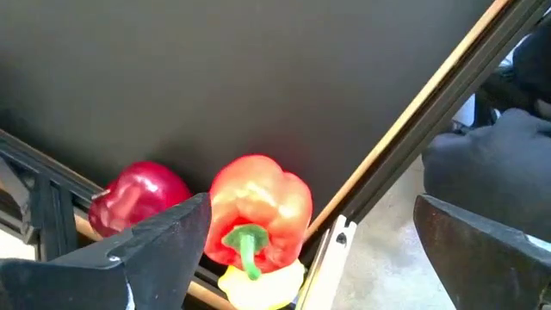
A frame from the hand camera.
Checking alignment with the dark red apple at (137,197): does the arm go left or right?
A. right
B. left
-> B
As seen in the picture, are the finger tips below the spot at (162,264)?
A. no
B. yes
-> A
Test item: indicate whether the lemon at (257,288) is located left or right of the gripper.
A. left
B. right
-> A
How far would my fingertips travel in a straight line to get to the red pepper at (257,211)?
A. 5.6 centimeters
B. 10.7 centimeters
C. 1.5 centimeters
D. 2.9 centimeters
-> A
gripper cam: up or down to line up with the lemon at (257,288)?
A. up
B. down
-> B
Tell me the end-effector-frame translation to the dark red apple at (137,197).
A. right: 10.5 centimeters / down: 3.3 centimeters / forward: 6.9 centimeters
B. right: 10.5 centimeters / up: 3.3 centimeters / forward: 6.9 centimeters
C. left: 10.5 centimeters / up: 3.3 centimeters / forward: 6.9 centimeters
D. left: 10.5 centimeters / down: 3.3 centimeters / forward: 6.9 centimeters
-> D
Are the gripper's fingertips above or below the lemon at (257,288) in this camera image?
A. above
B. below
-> A
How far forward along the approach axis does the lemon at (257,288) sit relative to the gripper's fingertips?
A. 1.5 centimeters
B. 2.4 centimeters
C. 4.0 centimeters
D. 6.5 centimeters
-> D
